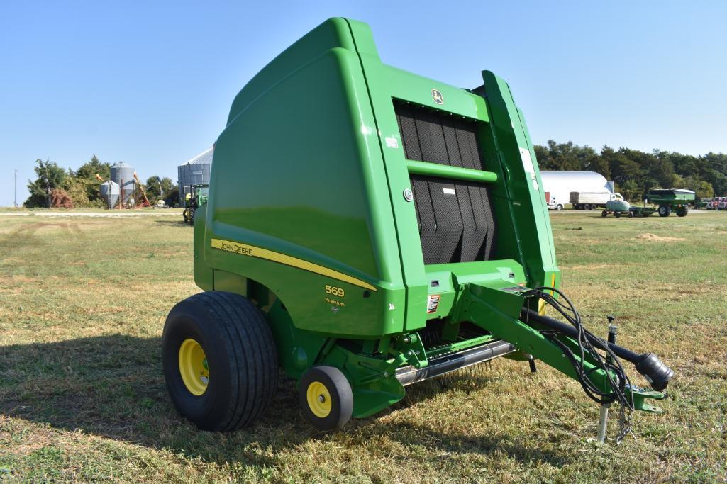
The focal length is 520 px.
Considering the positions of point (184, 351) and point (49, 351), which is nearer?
point (184, 351)

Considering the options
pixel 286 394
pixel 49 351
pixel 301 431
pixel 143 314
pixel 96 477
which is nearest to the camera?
pixel 96 477

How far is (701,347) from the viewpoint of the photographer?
5.15 meters

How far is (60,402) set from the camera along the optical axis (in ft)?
12.6

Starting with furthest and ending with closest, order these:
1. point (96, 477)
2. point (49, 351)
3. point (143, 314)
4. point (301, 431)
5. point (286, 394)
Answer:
point (143, 314) → point (49, 351) → point (286, 394) → point (301, 431) → point (96, 477)

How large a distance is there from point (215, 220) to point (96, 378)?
178 centimetres

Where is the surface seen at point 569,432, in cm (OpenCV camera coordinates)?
(131, 121, 330)

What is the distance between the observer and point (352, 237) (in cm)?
281

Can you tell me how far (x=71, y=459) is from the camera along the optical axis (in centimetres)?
294

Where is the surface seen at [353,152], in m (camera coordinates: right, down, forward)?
(-0.05, -0.48, 2.82)

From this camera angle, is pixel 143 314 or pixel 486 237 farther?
pixel 143 314

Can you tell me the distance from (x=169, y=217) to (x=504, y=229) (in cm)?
3144

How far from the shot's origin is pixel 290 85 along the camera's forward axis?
333cm

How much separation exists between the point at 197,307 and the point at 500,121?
2566mm

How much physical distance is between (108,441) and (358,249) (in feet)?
6.50

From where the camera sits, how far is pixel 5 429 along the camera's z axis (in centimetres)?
334

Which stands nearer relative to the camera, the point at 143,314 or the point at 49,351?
the point at 49,351

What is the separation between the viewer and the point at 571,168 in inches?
2977

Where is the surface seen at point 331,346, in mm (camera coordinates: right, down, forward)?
(-195, 635, 3168)

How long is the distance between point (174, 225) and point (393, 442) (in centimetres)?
2425

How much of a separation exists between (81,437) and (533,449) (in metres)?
2.76

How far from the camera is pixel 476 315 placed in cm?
319

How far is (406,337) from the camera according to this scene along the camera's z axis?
9.78 feet
